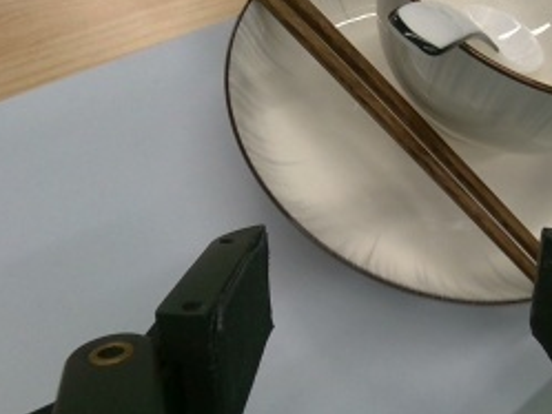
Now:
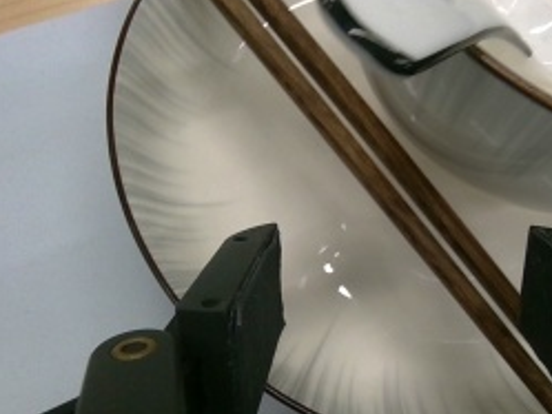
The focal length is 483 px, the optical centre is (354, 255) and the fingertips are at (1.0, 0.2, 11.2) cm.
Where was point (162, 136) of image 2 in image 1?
[254, 118]
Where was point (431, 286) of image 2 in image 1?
[441, 203]
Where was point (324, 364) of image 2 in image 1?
[376, 260]
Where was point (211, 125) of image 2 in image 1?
[282, 111]
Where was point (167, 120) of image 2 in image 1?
[255, 108]
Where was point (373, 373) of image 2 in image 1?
[408, 265]
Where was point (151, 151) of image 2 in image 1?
[251, 128]
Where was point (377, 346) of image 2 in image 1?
[409, 248]
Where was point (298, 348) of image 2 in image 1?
[359, 248]
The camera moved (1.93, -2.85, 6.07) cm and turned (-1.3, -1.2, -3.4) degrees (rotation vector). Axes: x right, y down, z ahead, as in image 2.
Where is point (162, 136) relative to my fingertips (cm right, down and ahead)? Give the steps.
In image 1: (254, 118)
Lens distortion: small
Corrected for the turn = (254, 118) rotated by (1.3, 1.2, 3.4) degrees = (272, 101)
Shift in x = 272 - 162 = 110 px
Pixels from centre = 272 - 354 = -82 px
Depth = (focal length * move right - pixels from centre * move ahead) / shift = (483 * 1.93 - (-82) * 6.07) / 110 = (932.19 - (-497.74)) / 110 = 1429.93 / 110 = 13.0 cm
Right of the camera = (x - centre x) * depth / focal length = (162 - 354) * 13.0 / 483 = -5.2 cm
Down from the camera = (y - centre y) * depth / focal length = (136 - 255) * 13.0 / 483 = -3.2 cm
Offset = (right, down, depth) - fingertips = (-5.2, -3.2, 13.0) - (1.0, 0.2, 11.2) = (-6.2, -3.4, 1.8) cm
Between the fingers? no
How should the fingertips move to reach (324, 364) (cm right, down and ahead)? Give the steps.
In image 1: (376, 260)
Lens distortion: small
Corrected for the turn = (376, 260) rotated by (1.3, 1.2, 3.4) degrees = (386, 251)
Shift in y = 251 - 364 = -113 px
Pixels from centre = 251 - 255 = -4 px
Depth = (focal length * move down - pixels from centre * move ahead) / shift = (483 * (-2.85) - (-4) * 6.07) / (-113) = (-1376.55 - (-24.28)) / (-113) = -1352.27 / (-113) = 12.0 cm
Right of the camera = (x - centre x) * depth / focal length = (324 - 354) * 12.0 / 483 = -0.7 cm
Down from the camera = (y - centre y) * depth / focal length = (364 - 255) * 12.0 / 483 = 2.7 cm
Offset = (right, down, depth) - fingertips = (-0.7, 2.7, 12.0) - (1.0, 0.2, 11.2) = (-1.7, 2.5, 0.8) cm
Between the fingers? no
